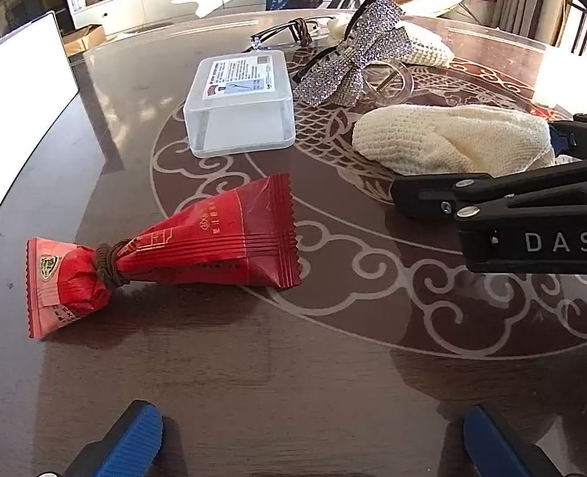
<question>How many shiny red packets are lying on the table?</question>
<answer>There is one shiny red packet on the table.</answer>
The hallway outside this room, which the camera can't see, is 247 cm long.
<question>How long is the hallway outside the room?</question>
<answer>247 cm</answer>
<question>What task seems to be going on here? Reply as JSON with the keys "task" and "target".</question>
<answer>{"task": "moving the gripper towards an item on the table, perhaps to pick it up", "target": "probably the red packet"}</answer>
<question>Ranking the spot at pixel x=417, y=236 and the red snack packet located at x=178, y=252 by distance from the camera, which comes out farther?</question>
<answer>spot at pixel x=417, y=236</answer>
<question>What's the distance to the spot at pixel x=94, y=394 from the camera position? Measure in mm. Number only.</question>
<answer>121</answer>
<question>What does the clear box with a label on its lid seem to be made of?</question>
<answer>It seems to be made of clear plastic.</answer>
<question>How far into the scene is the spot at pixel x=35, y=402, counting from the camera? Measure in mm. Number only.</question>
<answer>118</answer>
